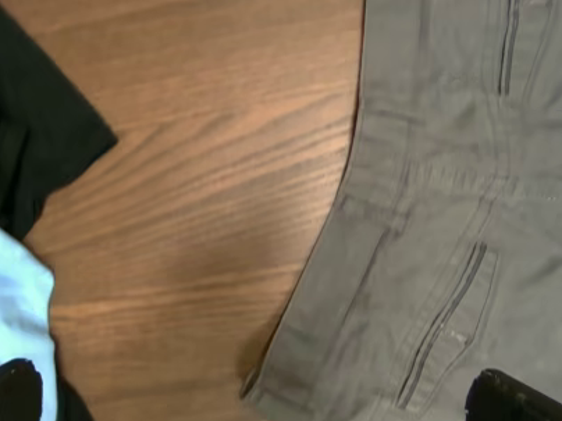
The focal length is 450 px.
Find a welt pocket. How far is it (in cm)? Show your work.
Pixel: (448, 338)
Endpoints: (409, 411), (496, 252)
Apparent span = √((496 - 409)² + (411 - 252)²) = 181 px
True span ≈ 13.0 cm
Depth = focal length × true span / apparent span = 450 × 13.0 / 181 = 32.3 cm
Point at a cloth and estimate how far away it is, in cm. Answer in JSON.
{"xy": [504, 259], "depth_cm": 32.2}
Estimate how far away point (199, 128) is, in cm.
34.0
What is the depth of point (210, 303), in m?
0.338
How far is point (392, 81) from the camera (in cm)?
32.9
